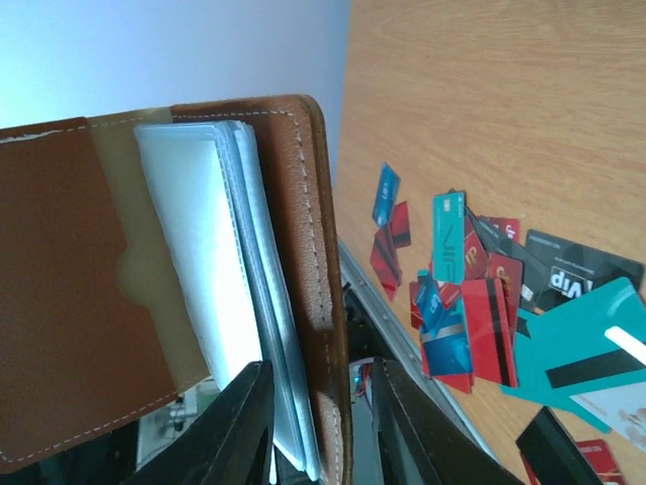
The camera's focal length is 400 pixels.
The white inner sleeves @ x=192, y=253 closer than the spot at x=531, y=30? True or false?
true
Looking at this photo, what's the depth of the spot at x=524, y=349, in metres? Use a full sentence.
The range from the camera to the spot at x=524, y=349 is 0.294 metres.
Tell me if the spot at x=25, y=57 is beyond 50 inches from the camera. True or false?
false
